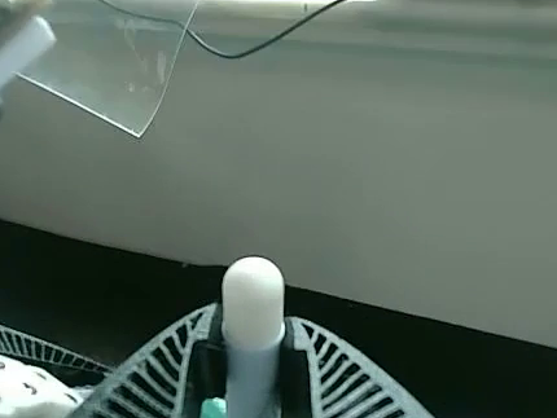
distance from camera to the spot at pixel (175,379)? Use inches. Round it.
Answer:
4
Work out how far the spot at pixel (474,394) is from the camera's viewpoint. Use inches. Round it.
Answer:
17
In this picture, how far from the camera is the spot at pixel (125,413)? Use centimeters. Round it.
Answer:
10
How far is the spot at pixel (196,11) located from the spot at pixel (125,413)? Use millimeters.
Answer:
364
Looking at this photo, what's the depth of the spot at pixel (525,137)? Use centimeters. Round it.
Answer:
40
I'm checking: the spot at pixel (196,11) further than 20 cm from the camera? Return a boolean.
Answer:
True
